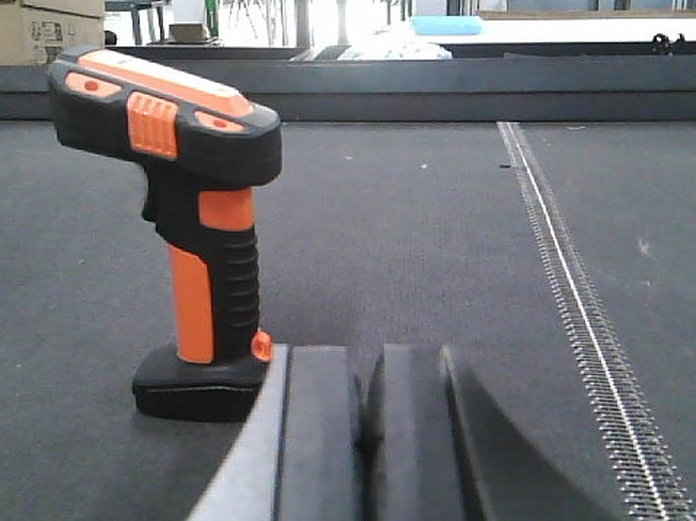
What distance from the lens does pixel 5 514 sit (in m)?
0.333

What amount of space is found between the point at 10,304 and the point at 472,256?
0.337 metres

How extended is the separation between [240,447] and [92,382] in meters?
0.359

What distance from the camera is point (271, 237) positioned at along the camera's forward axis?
0.614m

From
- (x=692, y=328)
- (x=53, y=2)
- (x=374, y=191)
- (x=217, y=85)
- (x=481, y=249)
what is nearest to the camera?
(x=217, y=85)

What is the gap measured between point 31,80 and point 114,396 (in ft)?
2.436

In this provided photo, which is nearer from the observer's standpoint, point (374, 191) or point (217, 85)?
point (217, 85)

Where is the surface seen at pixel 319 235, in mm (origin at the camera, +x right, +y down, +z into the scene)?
(-24, -22, 619)

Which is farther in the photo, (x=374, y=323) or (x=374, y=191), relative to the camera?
(x=374, y=191)

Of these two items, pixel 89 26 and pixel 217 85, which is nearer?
pixel 217 85

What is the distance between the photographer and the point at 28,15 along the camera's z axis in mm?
1025

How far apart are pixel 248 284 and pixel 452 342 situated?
5.72 inches

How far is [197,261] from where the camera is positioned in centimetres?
36.3

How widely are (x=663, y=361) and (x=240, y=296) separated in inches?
9.73

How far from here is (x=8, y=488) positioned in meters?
0.349

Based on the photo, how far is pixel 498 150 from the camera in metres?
0.831

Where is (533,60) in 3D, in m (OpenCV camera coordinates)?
(0.243, -0.262, 0.926)

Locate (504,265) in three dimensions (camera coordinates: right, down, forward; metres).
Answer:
(0.119, 0.004, 0.551)

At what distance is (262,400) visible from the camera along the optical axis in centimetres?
10.3

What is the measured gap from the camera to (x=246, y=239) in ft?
1.197

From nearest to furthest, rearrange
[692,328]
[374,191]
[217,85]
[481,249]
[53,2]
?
[217,85] → [692,328] → [481,249] → [374,191] → [53,2]

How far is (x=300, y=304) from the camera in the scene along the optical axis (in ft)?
1.666

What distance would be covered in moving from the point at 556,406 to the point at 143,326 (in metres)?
0.262
